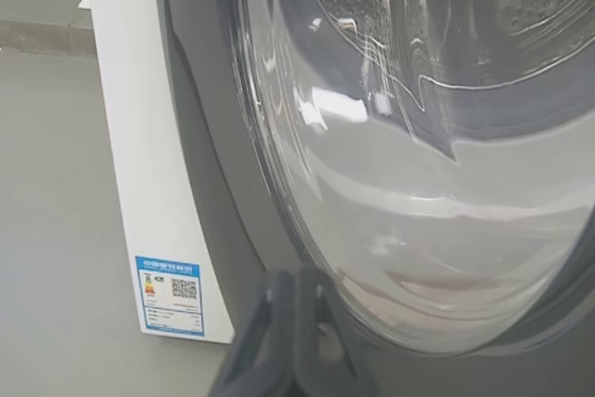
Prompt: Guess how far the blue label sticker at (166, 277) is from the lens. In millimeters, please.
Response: Roughly 594 mm

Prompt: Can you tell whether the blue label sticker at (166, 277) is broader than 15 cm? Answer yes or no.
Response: No

